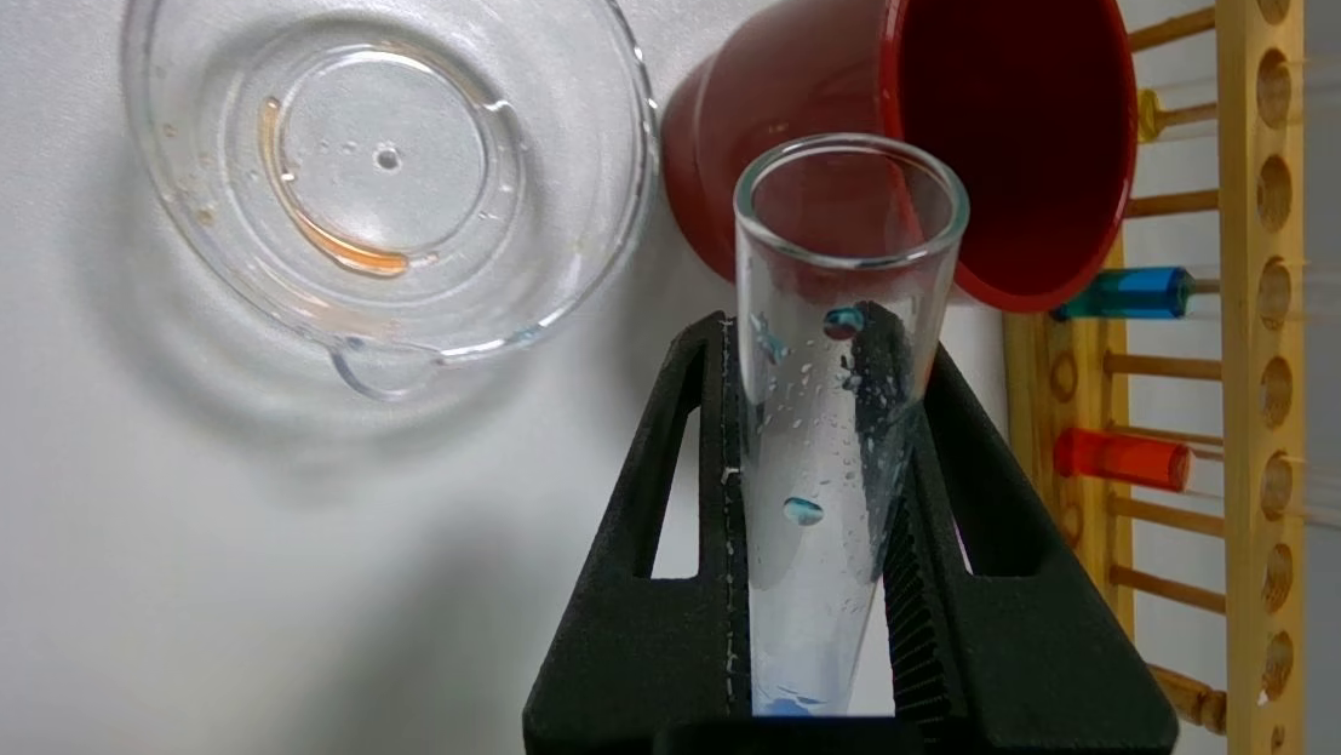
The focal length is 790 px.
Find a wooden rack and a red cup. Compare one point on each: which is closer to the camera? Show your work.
Wooden rack: at (1072, 364), depth ≈ 30.0 cm
Red cup: at (949, 49), depth ≈ 18.9 cm
Compare the depths: 18.9 < 30.0
Closer: red cup
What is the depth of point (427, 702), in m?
0.181
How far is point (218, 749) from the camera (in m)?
0.156
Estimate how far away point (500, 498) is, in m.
0.189
